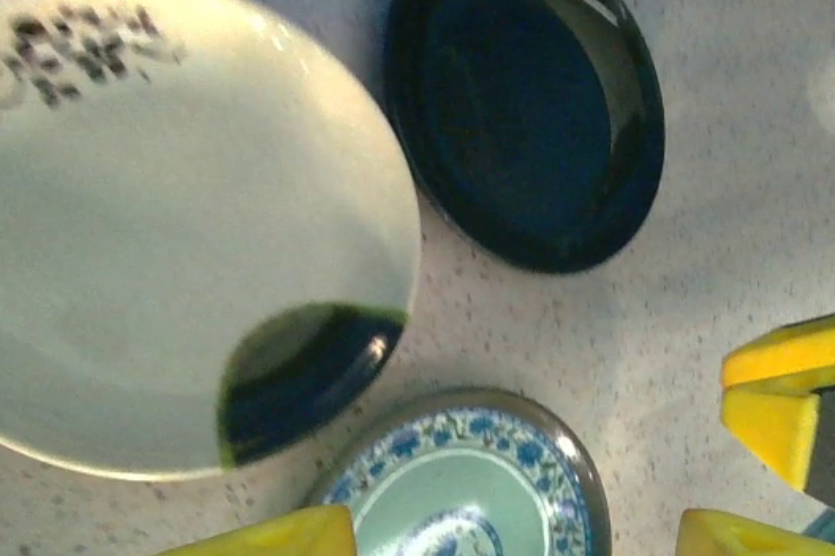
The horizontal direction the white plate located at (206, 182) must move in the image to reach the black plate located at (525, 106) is right.
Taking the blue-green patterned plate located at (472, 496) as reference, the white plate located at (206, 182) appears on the left side in the photo.
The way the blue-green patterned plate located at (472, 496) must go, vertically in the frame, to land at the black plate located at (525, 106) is up.
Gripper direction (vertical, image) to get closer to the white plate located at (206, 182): up.
